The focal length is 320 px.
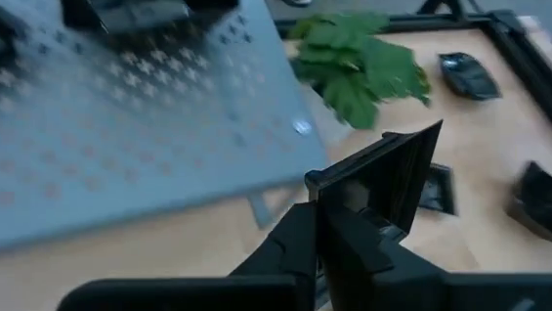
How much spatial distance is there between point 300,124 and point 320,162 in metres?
0.026

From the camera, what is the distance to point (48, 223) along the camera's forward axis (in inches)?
5.23

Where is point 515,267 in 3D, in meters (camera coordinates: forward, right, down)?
(0.364, 0.282, 0.132)

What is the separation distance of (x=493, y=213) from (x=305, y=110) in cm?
34.0

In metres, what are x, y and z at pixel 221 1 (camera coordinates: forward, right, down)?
(0.179, -0.031, -0.088)

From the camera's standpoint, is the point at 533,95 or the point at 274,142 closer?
the point at 274,142

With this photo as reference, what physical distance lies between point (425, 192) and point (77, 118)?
0.356 m

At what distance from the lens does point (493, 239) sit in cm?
37.3

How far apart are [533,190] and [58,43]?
50.9cm

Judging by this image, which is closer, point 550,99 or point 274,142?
point 274,142

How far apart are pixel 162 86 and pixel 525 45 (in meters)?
0.662

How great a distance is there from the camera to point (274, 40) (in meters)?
0.211

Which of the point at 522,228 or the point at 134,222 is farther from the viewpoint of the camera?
the point at 522,228

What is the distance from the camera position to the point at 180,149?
16.1cm

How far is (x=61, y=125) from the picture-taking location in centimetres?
15.1

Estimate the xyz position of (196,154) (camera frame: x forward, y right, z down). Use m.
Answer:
(0.162, -0.040, -0.001)

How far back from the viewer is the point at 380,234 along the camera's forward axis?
0.076 meters

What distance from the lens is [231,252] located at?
294 mm

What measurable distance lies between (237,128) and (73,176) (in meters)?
0.080

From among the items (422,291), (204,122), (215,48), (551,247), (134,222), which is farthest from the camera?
(551,247)

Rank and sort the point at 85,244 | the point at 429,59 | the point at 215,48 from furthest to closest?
1. the point at 429,59
2. the point at 85,244
3. the point at 215,48

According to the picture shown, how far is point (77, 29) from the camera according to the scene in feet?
0.579

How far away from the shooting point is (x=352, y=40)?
0.259 metres
